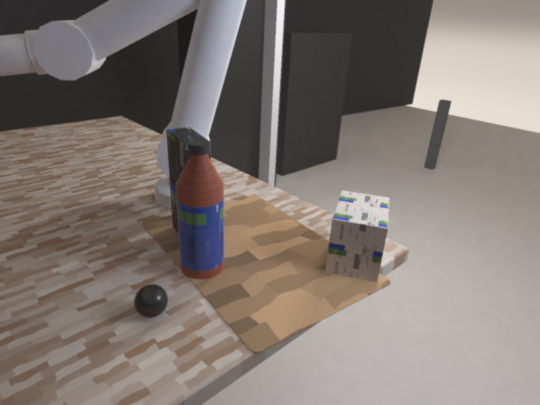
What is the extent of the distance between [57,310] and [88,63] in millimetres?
451

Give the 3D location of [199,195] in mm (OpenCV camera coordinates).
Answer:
(-96, -10, 537)

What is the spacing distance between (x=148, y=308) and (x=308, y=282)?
0.238 m

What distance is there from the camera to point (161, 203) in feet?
2.633

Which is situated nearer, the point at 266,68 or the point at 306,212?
the point at 306,212

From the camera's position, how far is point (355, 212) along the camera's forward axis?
0.609m

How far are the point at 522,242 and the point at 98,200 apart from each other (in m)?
2.034

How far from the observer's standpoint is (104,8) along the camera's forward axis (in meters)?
0.699

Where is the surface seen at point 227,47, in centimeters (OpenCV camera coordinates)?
(-7.7, -27.8, 70.8)

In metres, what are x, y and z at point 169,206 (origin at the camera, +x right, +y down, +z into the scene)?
(-0.203, 0.007, 0.794)

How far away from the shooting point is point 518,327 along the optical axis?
1.440m

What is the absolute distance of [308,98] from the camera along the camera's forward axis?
8.450ft

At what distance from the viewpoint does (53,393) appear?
0.413 m

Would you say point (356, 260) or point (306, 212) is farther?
point (306, 212)

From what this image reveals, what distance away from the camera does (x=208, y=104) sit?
741 millimetres

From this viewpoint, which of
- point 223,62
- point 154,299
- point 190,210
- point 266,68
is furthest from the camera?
point 266,68

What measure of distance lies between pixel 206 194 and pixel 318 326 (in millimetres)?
998

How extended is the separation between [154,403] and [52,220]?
0.473 metres

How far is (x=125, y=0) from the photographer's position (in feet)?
2.253

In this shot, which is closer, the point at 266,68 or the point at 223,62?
the point at 223,62

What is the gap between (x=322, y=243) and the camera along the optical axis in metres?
0.709

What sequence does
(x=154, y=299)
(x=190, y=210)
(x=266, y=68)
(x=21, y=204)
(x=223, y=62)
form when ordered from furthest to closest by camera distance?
(x=266, y=68) > (x=21, y=204) > (x=223, y=62) > (x=190, y=210) > (x=154, y=299)

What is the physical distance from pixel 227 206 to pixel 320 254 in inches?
9.56
